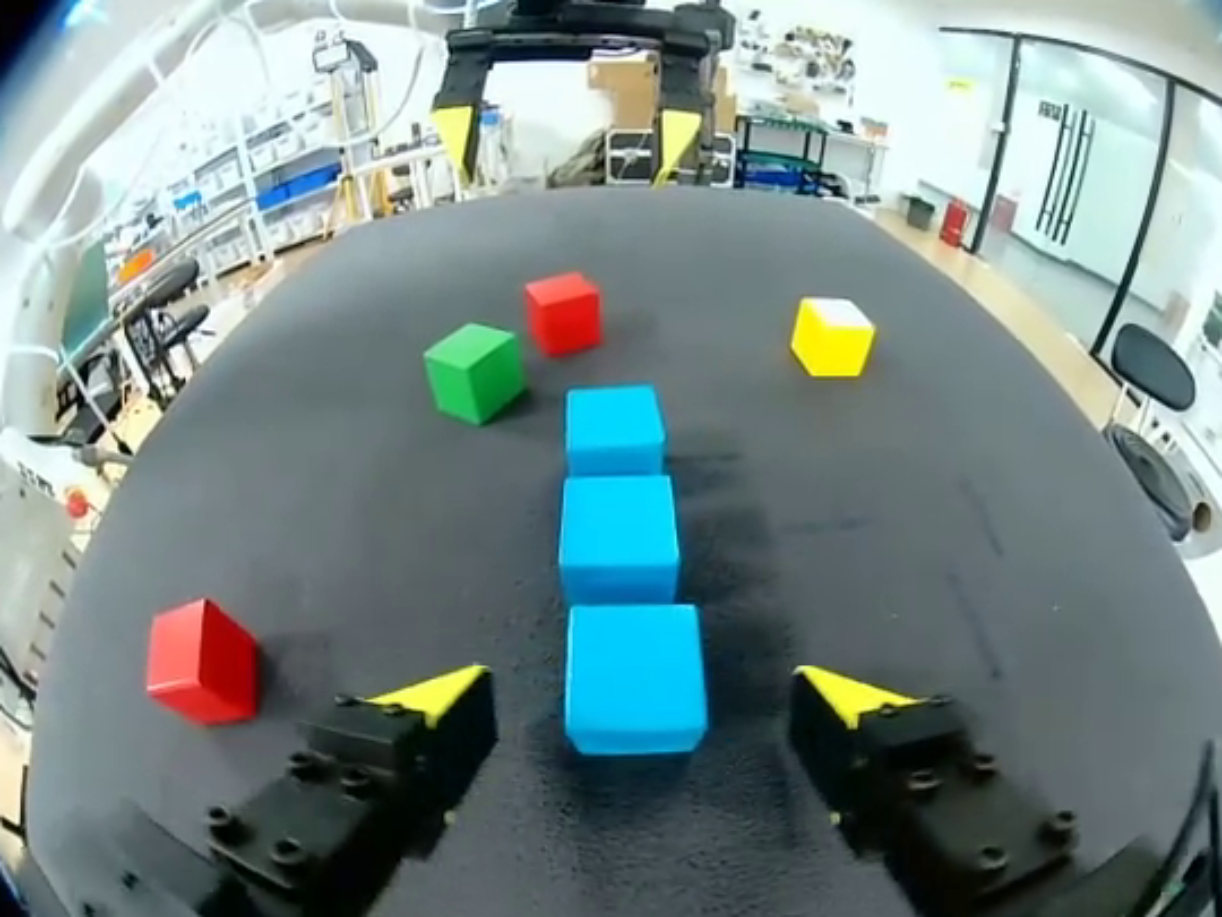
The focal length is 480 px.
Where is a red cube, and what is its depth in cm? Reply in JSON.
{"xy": [566, 300], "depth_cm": 21.1}
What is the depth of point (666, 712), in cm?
9.4
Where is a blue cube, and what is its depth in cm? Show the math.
Location: (637, 669)
Edges: (566, 680), (702, 680)
Apparent size = 702 - 566 = 136 px
Real size ≈ 2.9 cm
Depth = focal length * real size / apparent size = 480 * 2.9 / 136 = 10.2 cm
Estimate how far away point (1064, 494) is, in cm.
18.3
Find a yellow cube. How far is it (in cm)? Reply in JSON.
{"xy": [833, 338], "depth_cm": 21.2}
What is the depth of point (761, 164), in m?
3.010
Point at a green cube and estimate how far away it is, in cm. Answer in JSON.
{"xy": [476, 367], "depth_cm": 17.6}
